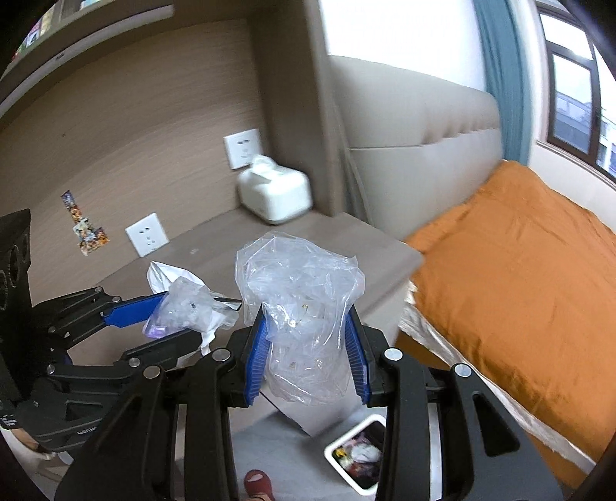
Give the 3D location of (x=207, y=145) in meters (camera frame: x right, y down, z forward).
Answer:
(-0.226, -0.249, 0.468)

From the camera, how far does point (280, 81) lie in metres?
0.39

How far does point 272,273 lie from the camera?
0.386 ft

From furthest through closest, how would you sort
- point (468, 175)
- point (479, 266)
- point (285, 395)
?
point (468, 175)
point (479, 266)
point (285, 395)

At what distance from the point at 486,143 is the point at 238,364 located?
62.03 inches

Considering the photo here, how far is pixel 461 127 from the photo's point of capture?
2.507 feet

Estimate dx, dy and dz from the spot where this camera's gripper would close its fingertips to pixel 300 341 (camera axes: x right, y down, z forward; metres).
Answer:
(-0.004, 0.006, -0.020)

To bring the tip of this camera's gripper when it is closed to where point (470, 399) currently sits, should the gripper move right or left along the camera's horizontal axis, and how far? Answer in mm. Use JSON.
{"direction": "right", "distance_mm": 48}

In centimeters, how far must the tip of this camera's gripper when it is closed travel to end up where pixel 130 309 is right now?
12.9

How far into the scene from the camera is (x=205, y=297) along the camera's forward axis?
0.15 m

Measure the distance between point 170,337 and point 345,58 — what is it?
0.68m

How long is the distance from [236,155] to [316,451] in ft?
3.46

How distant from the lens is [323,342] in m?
0.11

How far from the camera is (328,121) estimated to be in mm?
366

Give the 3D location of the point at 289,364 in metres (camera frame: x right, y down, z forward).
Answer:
(-0.008, 0.057, 0.112)

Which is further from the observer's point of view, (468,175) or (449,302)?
(468,175)

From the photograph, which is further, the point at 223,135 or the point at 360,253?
the point at 223,135

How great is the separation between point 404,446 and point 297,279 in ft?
0.28

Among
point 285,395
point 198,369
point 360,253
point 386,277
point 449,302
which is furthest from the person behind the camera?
point 449,302

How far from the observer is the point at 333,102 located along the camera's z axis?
355 millimetres

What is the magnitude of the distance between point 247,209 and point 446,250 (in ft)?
2.13

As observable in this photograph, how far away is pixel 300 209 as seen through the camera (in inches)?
19.58

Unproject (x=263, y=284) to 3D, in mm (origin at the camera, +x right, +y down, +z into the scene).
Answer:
(-21, 15, 115)

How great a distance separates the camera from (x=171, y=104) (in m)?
0.37

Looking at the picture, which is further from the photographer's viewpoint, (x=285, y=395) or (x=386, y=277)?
(x=386, y=277)

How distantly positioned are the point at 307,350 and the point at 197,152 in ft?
1.68

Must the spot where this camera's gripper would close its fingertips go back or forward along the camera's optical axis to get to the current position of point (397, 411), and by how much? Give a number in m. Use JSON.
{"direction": "back", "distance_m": 0.079}
